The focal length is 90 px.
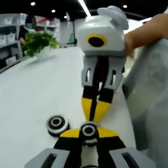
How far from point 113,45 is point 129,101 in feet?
0.599

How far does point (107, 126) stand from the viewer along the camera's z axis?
14.1 centimetres

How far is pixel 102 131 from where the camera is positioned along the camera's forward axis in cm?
9.5

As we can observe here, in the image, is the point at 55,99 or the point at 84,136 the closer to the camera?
the point at 84,136

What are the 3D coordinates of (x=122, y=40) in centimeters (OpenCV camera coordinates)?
(5.3, -6.3, 10.1)

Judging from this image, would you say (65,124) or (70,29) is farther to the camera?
(70,29)

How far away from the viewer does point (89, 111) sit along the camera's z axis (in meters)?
0.142

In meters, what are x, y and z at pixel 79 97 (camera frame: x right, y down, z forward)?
(-0.013, 0.035, 0.225)

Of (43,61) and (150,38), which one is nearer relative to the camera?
(150,38)

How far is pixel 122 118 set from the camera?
0.153 metres

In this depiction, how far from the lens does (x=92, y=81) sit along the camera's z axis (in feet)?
0.498

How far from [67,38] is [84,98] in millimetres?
5078

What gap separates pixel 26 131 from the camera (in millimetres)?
130

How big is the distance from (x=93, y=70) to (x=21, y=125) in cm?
20.1

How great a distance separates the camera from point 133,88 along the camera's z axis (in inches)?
8.94

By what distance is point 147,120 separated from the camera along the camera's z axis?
143mm

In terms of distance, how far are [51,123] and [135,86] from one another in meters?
0.238

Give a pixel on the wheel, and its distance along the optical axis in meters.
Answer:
(88, 130), 0.119 meters
